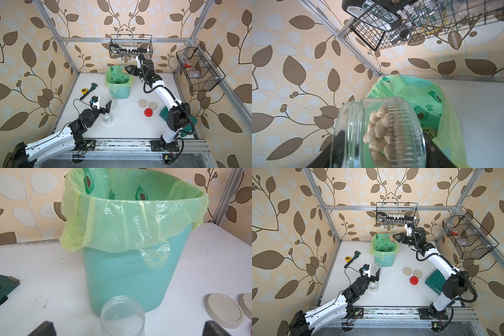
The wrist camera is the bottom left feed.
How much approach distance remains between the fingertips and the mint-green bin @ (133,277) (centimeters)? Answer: About 14 cm.
